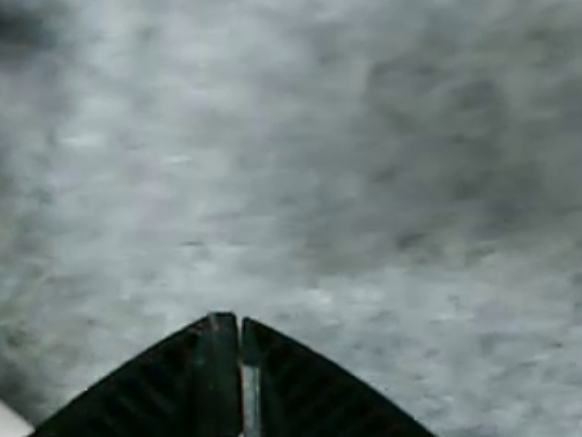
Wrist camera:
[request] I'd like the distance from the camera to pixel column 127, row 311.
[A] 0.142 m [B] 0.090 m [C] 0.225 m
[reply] A
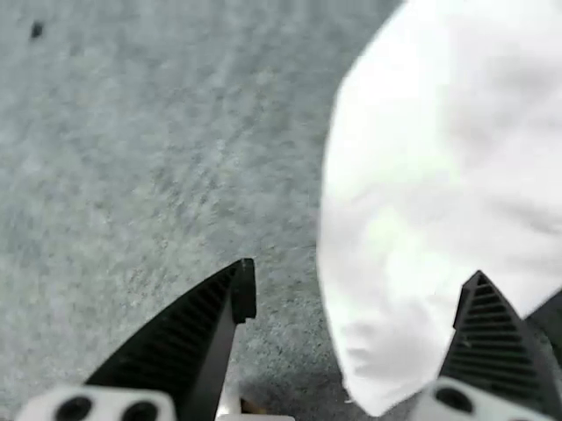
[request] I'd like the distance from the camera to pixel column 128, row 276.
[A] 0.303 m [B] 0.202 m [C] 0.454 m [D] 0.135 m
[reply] B
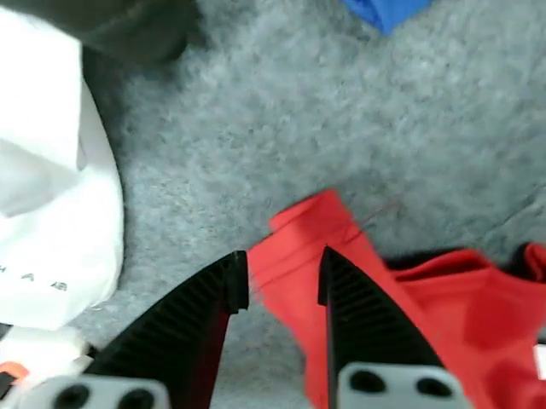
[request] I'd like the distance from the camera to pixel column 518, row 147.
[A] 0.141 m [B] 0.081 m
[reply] A
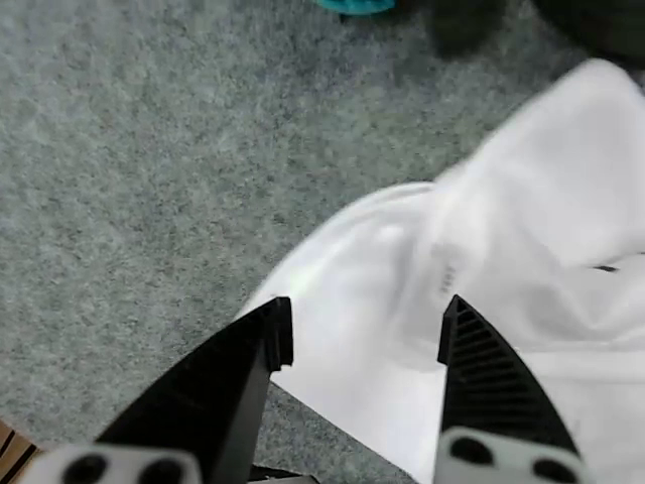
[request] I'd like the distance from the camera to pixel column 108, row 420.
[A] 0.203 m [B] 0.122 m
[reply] A
